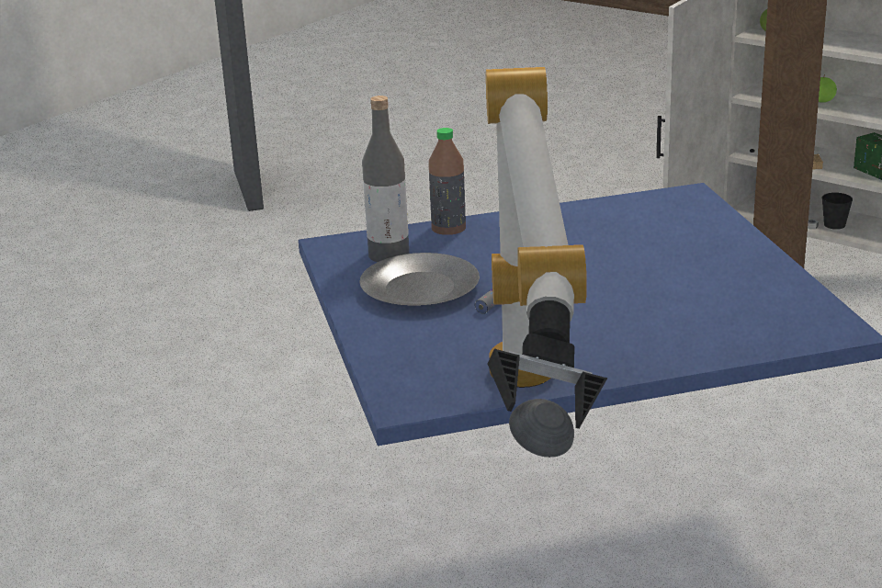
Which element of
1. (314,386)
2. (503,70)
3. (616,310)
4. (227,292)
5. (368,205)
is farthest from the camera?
(227,292)

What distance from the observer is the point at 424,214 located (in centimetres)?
429.3

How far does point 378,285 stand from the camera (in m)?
2.435

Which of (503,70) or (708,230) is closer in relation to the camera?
(503,70)

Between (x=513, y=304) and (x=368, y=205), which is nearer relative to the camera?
(x=513, y=304)

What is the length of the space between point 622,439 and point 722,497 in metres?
0.296

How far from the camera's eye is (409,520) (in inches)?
113.16

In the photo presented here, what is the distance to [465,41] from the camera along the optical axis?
233.61 inches

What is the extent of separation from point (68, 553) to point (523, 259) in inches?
57.27

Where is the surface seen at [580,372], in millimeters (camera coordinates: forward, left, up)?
(1703, -170, -96)

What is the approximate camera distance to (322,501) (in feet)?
9.672

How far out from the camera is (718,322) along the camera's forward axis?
228.0 centimetres

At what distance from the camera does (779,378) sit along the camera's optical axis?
3.324 metres

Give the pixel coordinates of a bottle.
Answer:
[446, 186]

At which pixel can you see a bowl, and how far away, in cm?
[542,427], 162.3 cm

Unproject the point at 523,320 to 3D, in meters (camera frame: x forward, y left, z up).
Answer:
(2.088, -0.123, -0.039)

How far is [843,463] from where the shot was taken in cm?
299.6

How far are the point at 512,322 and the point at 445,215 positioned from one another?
56.7 centimetres

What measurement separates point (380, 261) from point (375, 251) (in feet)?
0.146
